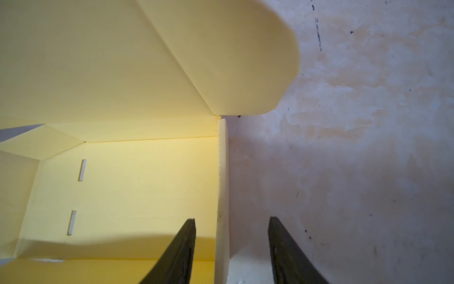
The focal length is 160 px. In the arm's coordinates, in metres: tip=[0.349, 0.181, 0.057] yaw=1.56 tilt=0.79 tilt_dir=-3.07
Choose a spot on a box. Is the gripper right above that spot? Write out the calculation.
Box: pixel (123, 76)
Where the gripper would land: (232, 219)
Offset right in the picture: about -0.045 m
Offset up in the picture: about 0.070 m
Picture right, in the arm's axes = (cos(yaw), sin(yaw)) = (cos(1.56), sin(1.56)) = (0.011, 1.000)
Picture up, in the arm's axes = (-sin(yaw), cos(yaw)) = (-1.000, 0.011)
Move = offset right * picture right + offset up * picture up = -0.045 * (0.011, 1.000) + 0.070 * (-1.000, 0.011) = (-0.070, -0.044) m
Goal = tip + move = (0.349, 0.181) + (-0.070, -0.044) = (0.279, 0.137) m
Length of the move = sqrt((-0.070)^2 + (-0.044)^2) = 0.083 m
Lined up (within 0.02 m)? 0.083 >= 0.02, so no
